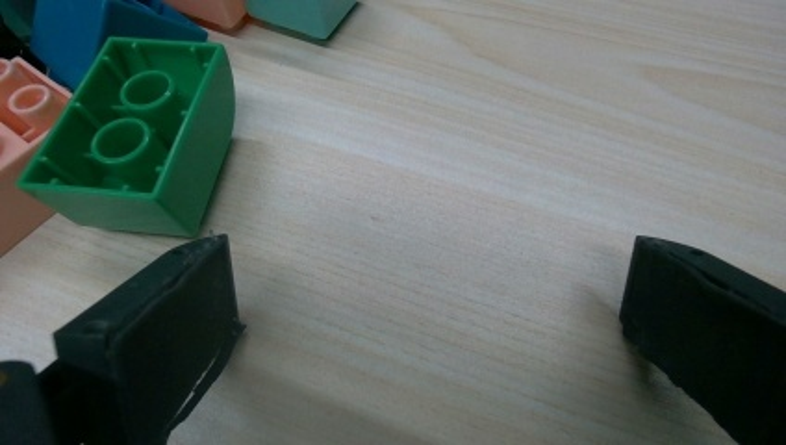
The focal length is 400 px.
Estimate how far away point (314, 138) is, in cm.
12.3
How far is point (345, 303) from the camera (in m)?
0.100
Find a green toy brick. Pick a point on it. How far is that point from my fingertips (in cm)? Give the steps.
Where the fingertips would meet: at (424, 245), depth ≈ 11.2 cm
Green toy brick: at (123, 169), depth ≈ 9.3 cm
Ahead = object depth - fingertip depth = 9.3 - 11.2 = -1.9 cm
Right of the fingertips ≈ -7.2 cm
Down from the fingertips ≈ -1.9 cm
Distance = √(ahead² + right² + down²) = √((-1.9)² + (-7.2)² + (-1.9)²) = 7.7 cm
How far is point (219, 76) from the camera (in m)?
0.108
